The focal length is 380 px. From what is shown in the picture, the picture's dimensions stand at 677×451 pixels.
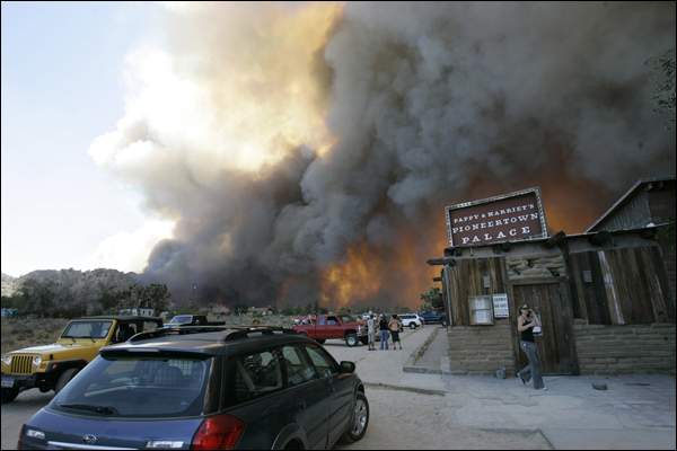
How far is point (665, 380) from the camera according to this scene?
794 centimetres

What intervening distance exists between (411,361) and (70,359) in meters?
8.98

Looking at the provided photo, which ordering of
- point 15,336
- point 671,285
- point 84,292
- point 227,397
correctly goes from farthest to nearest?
point 84,292 > point 15,336 > point 671,285 > point 227,397

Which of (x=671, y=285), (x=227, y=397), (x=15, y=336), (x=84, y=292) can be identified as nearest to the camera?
(x=227, y=397)

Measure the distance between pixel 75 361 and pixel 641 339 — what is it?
12.3m

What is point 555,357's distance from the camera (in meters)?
9.24

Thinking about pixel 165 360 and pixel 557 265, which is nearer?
pixel 165 360

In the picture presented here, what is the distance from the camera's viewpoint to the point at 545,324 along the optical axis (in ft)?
31.2

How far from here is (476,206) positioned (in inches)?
479

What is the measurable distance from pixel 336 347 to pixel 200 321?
7231 mm

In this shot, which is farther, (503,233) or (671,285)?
(503,233)

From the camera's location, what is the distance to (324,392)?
4.06 metres

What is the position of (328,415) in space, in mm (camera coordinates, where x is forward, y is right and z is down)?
(4023, -101, 2006)

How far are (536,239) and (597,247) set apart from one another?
136cm

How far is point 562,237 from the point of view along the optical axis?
30.6 feet

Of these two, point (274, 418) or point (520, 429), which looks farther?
point (520, 429)

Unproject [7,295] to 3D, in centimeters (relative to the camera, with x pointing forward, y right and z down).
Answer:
(588, -511, 109)

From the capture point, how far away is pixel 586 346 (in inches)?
355

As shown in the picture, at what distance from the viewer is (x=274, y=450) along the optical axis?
9.29 feet

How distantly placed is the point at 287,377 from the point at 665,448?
4.50m

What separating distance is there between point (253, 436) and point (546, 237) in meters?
10.1

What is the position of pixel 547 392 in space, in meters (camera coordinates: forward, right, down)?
(7.43, 4.08, 3.26)

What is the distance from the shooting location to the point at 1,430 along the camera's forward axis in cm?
536
